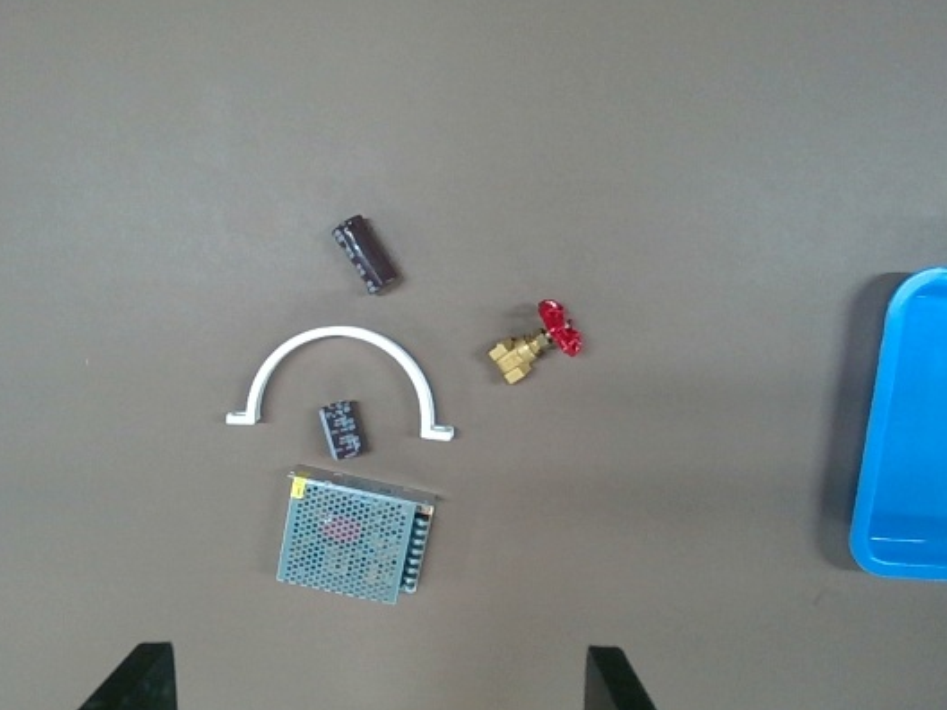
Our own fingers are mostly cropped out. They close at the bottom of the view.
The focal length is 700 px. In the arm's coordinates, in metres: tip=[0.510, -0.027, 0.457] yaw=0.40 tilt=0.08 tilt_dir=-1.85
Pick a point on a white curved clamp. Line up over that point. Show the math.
White curved clamp: pixel (431, 431)
Spot straight below the gripper: (438, 414)
Gap right in the picture ≈ -0.005 m
Gap up in the picture ≈ -0.012 m
Picture right, in the arm's axes = (cos(yaw), sin(yaw)) = (cos(0.40), sin(0.40)) = (0.921, 0.389)
Picture up, in the arm's axes = (-sin(yaw), cos(yaw)) = (-0.389, 0.921)
Move = gap right × picture right + gap up × picture up = -0.005 × (0.921, 0.389) + (-0.012) × (-0.389, 0.921) = (0.000, -0.013) m
Target = tip + move = (0.510, -0.027) + (0.000, -0.013) = (0.510, -0.040) m
Distance to move = √(0.000² + (-0.013)²) = 0.013 m
Lined up before the move (within 0.02 m)? 0.013 < 0.02, so yes
